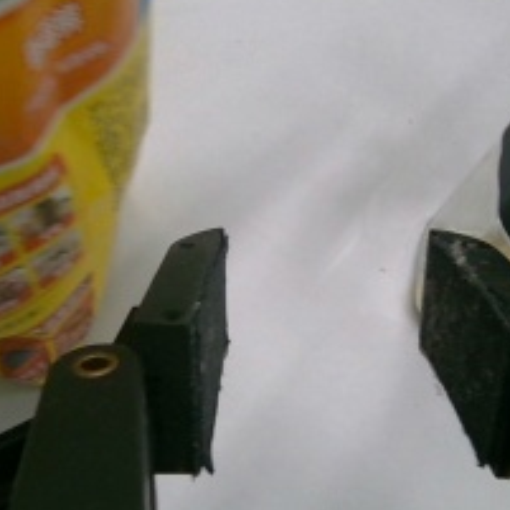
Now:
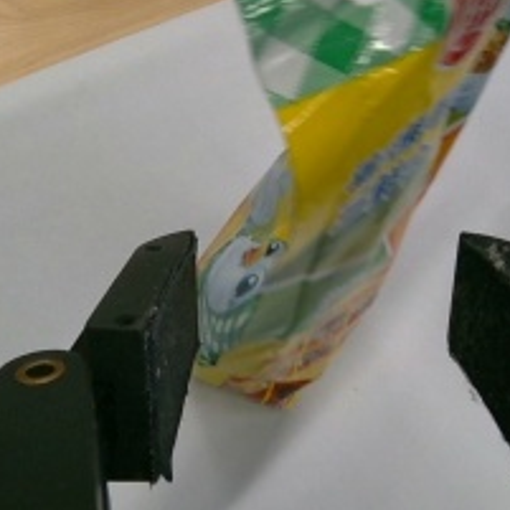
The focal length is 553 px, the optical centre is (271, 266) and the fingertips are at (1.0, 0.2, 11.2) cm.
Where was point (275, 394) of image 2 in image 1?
[3, 363]
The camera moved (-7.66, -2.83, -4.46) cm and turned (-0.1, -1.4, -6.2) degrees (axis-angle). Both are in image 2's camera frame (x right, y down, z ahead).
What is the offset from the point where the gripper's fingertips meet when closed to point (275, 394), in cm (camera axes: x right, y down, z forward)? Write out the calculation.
Same point in image 1: (3, 363)
Lens distortion: small
Corrected for the turn = (3, 363) rotated by (0.1, 1.4, 6.2) degrees = (11, 332)
Shift in x = 11 - 275 = -264 px
Pixels from centre = 11 - 271 = -260 px
Depth = (focal length * move right - pixels from centre * move ahead) / shift = (553 * (-7.66) - (-260) * (-4.46)) / (-264) = (-4235.98 - 1159.6) / (-264) = -5395.58 / (-264) = 20.4 cm
Right of the camera = (x - centre x) * depth / focal length = (275 - 271) * 20.4 / 553 = 0.1 cm
Down from the camera = (y - centre y) * depth / focal length = (394 - 266) * 20.4 / 553 = 4.7 cm
Offset = (right, down, depth) - fingertips = (0.1, 4.7, 20.4) - (1.0, 0.2, 11.2) = (-0.9, 4.5, 9.2) cm
Between the fingers? no
